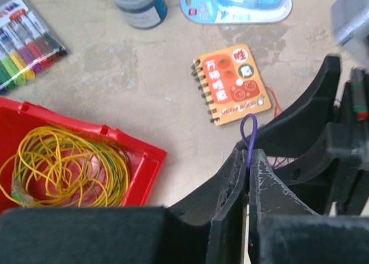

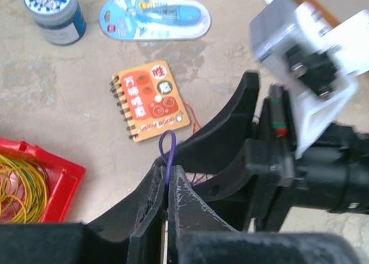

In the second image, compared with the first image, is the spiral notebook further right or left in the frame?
left

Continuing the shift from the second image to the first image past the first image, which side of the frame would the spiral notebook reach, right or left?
right

